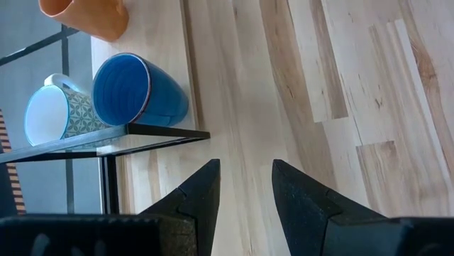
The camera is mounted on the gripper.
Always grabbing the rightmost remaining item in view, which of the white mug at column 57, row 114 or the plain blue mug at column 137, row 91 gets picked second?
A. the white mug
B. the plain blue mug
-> A. the white mug
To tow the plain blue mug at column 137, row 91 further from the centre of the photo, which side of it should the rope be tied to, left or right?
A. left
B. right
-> A. left
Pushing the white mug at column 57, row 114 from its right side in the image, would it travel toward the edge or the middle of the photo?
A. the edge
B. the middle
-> A. the edge
